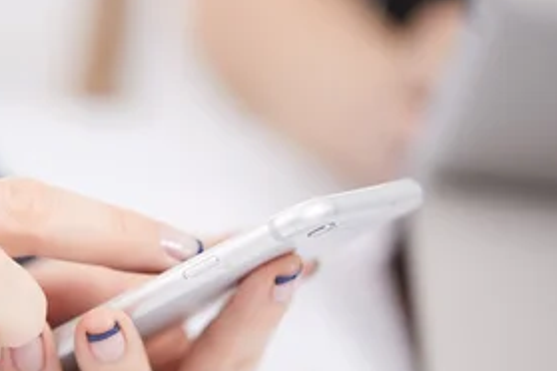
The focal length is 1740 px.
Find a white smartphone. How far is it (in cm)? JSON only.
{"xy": [254, 252], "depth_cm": 46.7}
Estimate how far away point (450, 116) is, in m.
0.679
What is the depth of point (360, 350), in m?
0.685
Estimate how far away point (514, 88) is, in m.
0.657
